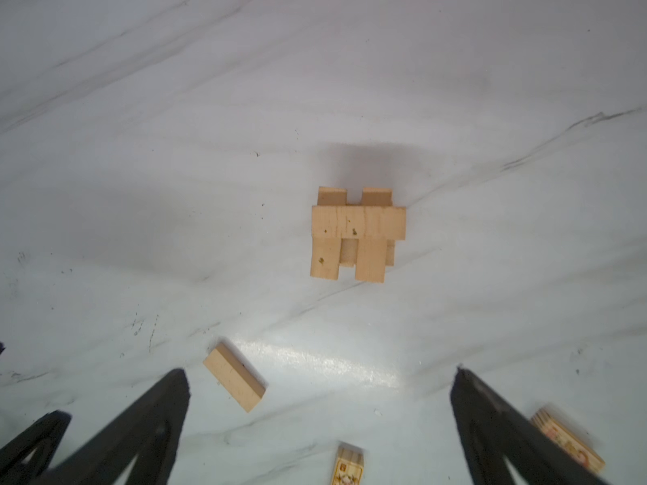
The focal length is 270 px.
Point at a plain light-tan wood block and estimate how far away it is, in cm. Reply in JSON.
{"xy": [229, 371], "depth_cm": 30.7}
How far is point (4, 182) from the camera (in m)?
0.358
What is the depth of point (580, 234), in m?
0.258
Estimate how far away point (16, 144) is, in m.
0.351
